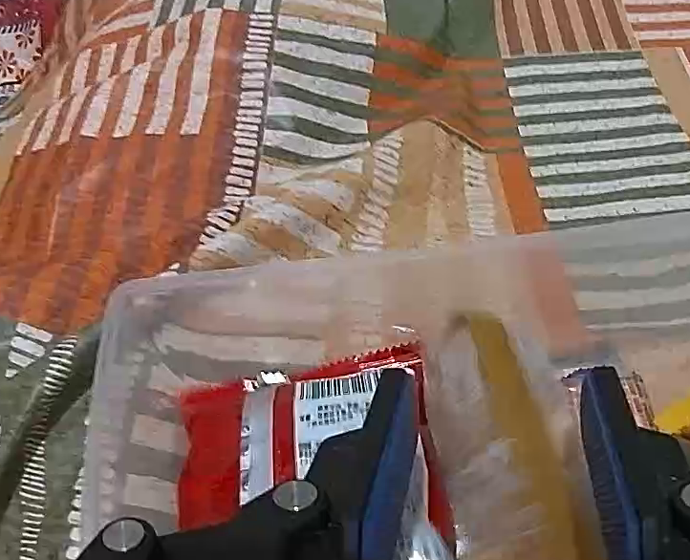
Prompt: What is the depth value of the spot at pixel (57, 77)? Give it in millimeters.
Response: 415 mm from the camera.

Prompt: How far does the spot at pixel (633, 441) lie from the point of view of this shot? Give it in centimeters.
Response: 8.4 cm or so.

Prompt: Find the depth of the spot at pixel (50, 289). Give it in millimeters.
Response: Maybe 246 mm.

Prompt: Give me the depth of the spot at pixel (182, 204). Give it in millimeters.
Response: Around 333 mm.

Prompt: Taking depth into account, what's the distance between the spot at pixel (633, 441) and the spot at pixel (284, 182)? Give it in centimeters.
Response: They're about 28.6 cm apart.

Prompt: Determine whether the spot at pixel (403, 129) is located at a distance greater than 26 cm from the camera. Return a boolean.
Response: true

